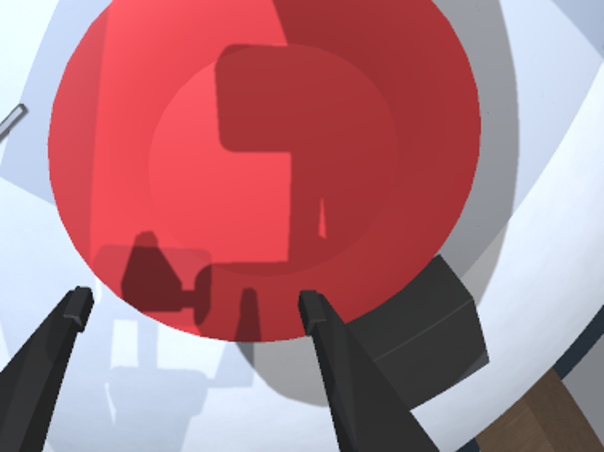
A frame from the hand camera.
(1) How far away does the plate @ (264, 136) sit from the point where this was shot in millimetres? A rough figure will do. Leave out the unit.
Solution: 202
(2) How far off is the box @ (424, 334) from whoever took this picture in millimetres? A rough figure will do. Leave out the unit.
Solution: 258
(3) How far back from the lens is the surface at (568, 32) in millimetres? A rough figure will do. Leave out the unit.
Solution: 217
